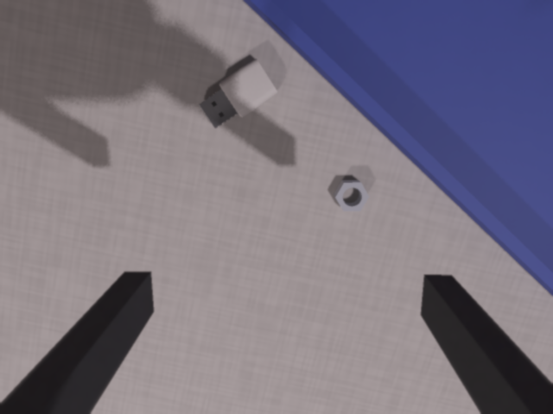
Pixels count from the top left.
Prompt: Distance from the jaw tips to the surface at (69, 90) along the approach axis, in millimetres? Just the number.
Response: 83

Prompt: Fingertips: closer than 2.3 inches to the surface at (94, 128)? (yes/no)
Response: no

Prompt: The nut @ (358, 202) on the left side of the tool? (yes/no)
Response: no

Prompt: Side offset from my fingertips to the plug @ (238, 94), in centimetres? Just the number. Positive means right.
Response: -2.0

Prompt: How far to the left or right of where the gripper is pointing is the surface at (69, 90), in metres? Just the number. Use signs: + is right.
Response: -0.094

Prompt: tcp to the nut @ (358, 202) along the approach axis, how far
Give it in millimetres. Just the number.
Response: 80

